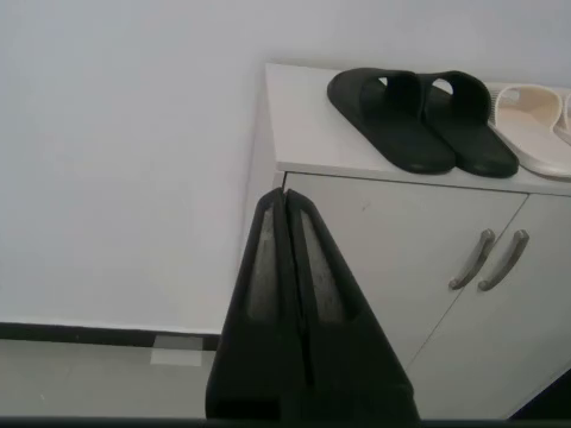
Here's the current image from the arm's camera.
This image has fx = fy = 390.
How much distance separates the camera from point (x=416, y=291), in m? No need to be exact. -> Its depth is about 0.40 meters.
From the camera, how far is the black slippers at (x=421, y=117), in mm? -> Roughly 372 millimeters from the viewpoint.
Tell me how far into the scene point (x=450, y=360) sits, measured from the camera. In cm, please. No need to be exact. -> I'd say 50 centimeters.
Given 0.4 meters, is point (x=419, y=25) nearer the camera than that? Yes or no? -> No.
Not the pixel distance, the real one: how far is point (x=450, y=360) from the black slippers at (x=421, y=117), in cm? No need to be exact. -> Just about 31 centimeters.
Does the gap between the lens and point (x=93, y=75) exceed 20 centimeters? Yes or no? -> Yes.
